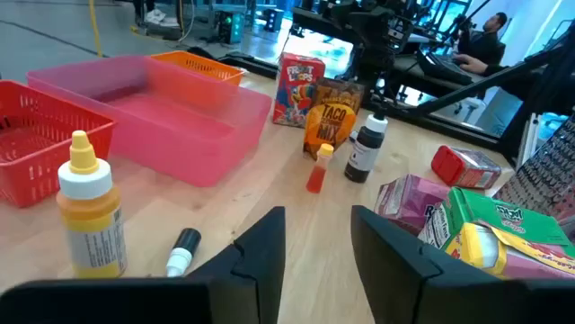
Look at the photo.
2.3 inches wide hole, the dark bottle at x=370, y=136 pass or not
yes
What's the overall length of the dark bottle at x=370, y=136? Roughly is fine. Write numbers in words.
four inches
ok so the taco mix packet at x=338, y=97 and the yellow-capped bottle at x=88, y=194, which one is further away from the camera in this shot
the taco mix packet
